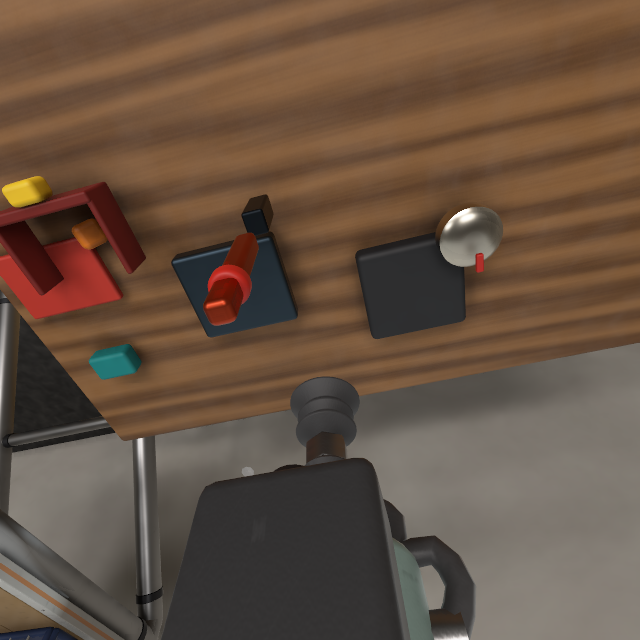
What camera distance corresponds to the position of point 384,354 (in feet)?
1.833

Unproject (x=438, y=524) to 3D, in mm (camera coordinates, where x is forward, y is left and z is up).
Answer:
(1081, -348, -601)

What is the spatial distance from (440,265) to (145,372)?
1.499 feet

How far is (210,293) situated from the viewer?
0.732 feet

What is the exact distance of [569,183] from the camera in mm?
429

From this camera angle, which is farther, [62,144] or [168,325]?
[168,325]

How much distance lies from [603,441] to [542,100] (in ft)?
3.934

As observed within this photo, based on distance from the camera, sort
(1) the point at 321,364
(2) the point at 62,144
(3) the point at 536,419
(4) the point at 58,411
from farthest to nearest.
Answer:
(4) the point at 58,411 > (3) the point at 536,419 > (1) the point at 321,364 > (2) the point at 62,144

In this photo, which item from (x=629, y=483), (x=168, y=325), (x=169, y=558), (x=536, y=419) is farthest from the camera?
(x=536, y=419)

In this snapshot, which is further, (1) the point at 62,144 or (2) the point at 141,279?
(2) the point at 141,279

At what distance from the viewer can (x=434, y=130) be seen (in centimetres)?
39.6

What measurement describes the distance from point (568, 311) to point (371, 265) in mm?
306

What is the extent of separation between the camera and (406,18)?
0.344 meters

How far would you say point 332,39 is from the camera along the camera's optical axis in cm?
35.2

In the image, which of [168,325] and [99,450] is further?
[99,450]

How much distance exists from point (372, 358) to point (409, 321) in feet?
0.320

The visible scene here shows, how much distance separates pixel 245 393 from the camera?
0.595 m

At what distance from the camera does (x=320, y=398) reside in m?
0.121

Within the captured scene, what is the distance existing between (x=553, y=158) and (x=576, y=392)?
1227 mm

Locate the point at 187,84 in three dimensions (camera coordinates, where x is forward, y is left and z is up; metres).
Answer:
(0.368, 0.133, 0.236)

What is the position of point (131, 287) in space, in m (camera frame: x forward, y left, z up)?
(0.488, 0.250, 0.043)

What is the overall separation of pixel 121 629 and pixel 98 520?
0.813 metres

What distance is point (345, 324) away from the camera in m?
0.528
